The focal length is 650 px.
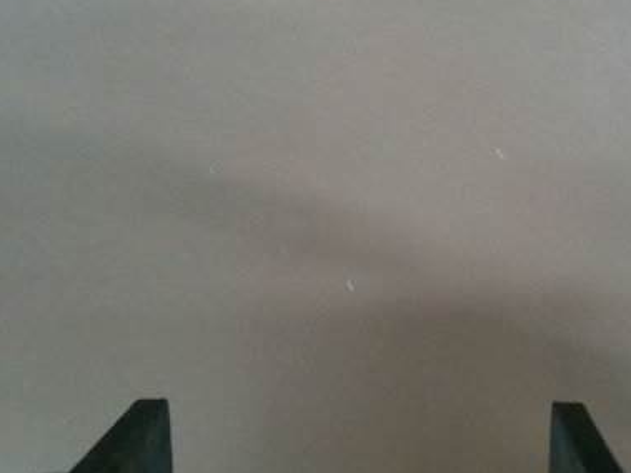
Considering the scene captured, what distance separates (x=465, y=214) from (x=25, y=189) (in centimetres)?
21.3

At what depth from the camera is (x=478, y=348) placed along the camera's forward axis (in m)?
0.312

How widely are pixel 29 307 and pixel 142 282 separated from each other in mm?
64

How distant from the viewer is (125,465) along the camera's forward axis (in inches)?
5.40

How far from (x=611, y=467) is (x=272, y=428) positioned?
24.9 centimetres

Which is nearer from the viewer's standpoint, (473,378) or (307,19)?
(307,19)

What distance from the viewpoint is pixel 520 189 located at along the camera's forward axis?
0.934 ft

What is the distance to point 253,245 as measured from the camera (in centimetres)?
31.8

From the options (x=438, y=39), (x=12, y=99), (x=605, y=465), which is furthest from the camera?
(x=12, y=99)

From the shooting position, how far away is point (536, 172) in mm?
281

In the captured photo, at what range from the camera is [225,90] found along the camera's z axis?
0.978 ft

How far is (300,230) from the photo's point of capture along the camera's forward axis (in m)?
0.311

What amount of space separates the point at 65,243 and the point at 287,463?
0.522 feet

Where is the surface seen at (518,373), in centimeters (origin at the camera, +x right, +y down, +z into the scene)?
(10.0, 6.8, 31.2)

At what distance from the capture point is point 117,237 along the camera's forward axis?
331 mm

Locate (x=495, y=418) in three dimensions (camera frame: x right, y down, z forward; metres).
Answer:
(0.091, 0.092, 0.321)

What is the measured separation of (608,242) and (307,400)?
0.169 meters

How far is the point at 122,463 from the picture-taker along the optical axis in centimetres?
13.5

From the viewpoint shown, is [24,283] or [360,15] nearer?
[360,15]

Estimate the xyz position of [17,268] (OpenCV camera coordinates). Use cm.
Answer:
(-14.8, 1.5, 34.7)

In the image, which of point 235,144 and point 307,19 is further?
point 235,144

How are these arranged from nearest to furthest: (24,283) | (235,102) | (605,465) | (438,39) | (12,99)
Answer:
(605,465) → (438,39) → (235,102) → (12,99) → (24,283)

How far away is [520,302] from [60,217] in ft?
0.745
